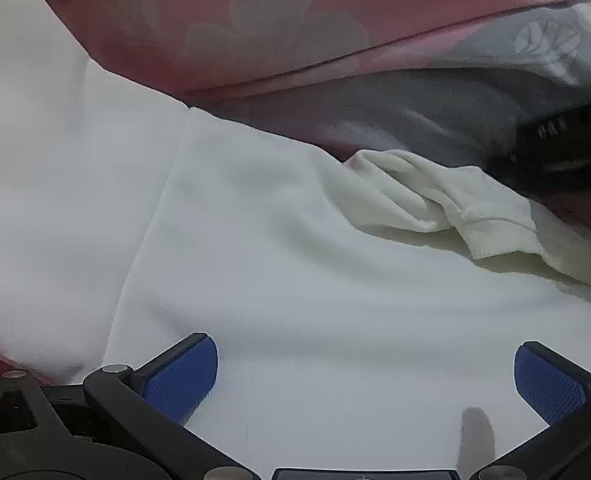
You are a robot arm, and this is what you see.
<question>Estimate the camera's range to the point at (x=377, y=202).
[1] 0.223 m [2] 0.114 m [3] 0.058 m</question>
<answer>1</answer>
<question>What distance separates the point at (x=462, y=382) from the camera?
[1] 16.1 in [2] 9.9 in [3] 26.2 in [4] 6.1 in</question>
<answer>4</answer>
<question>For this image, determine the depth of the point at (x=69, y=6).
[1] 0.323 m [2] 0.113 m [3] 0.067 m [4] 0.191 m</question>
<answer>4</answer>
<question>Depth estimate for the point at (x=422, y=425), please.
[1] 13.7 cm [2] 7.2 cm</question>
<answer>1</answer>
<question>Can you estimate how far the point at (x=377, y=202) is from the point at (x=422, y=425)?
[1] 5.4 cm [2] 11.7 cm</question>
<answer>2</answer>
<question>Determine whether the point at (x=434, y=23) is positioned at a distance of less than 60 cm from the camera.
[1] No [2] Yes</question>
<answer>2</answer>
